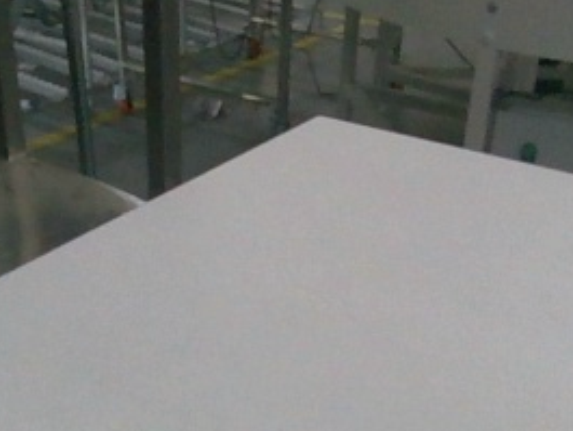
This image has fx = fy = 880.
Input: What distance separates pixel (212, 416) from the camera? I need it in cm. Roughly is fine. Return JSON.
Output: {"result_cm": 51}
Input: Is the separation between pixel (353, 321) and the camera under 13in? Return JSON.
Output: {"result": false}
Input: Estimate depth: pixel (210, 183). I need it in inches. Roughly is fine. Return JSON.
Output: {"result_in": 33}
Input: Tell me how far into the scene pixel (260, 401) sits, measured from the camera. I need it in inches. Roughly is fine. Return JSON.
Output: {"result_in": 21}
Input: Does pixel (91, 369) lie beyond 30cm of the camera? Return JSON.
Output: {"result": true}
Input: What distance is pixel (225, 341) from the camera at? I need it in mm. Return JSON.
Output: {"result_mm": 588}
